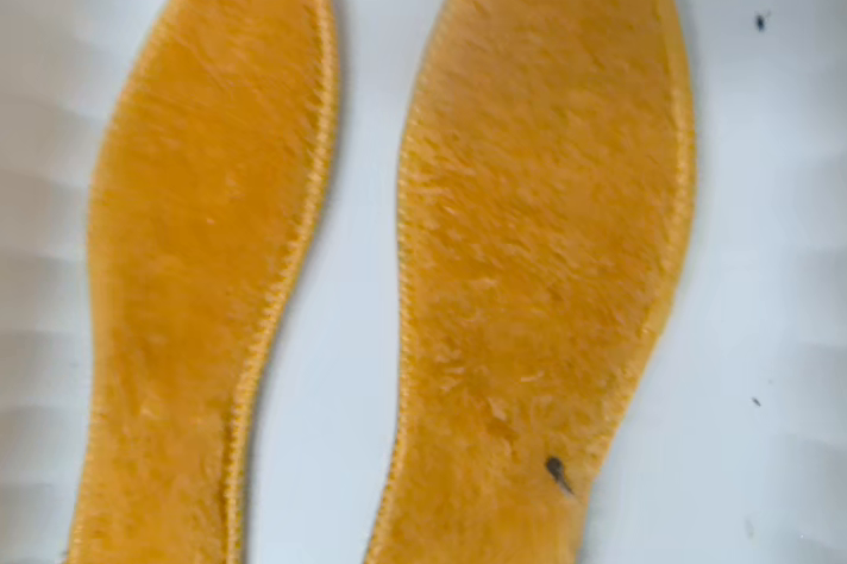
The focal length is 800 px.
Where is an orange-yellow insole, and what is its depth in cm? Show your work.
Position in the image: (547, 142)
Opposite edges: (400, 343), (638, 378)
Size in pixels = sqrt((638 - 400)^2 + (378 - 343)^2) = 241 px
Actual size: about 6.2 cm
Distance = focal length * actual size / size in pixels = 800 * 6.2 / 241 = 20.6 cm
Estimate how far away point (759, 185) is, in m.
0.209
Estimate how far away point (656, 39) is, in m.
0.211
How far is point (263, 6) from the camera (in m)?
0.242
